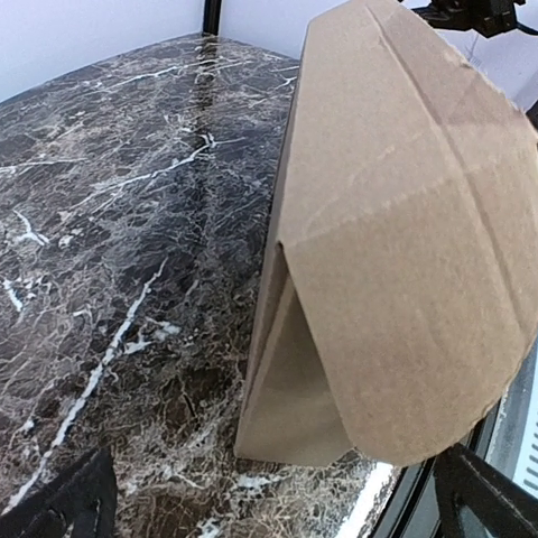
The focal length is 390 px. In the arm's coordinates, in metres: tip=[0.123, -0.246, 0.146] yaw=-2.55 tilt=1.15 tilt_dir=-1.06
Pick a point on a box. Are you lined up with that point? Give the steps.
Box: pixel (409, 249)
Where the gripper would land if it went straight down: (240, 516)
Gap right in the image ≈ 0.017 m
Gap up in the image ≈ 0.032 m
Image right, in the arm's axes = (cos(yaw), sin(yaw)) = (cos(-2.55), sin(-2.55)) = (-0.830, -0.558)
Image up, in the arm's axes = (-sin(yaw), cos(yaw)) = (0.558, -0.830)
Move = gap right × image right + gap up × image up = 0.017 × (-0.830, -0.558) + 0.032 × (0.558, -0.830) = (0.004, -0.036) m
New position = tip + move = (0.123, -0.246) + (0.004, -0.036) = (0.127, -0.282) m
Length of the move = √(0.004² + (-0.036)²) = 0.036 m
Lined up (within 0.02 m)? 0.036 ≥ 0.02, so no
